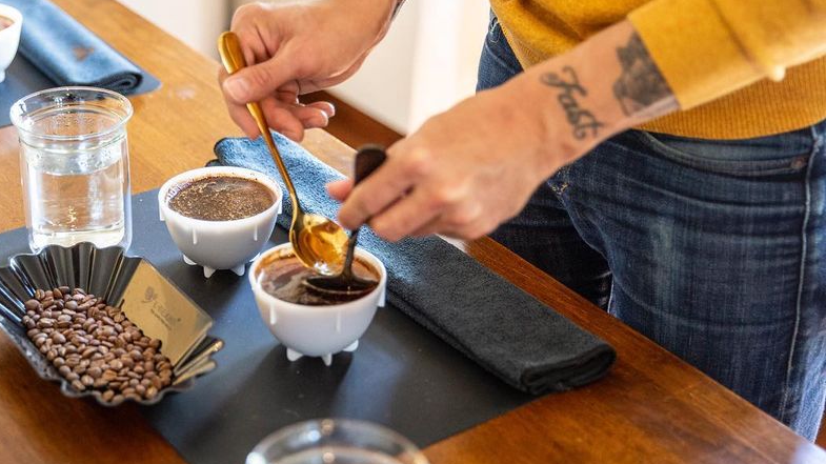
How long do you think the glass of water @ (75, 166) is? roughly 0.1 m
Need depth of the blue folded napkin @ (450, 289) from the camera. roughly 1.3 m
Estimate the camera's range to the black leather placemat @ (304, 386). roughly 1.2 m
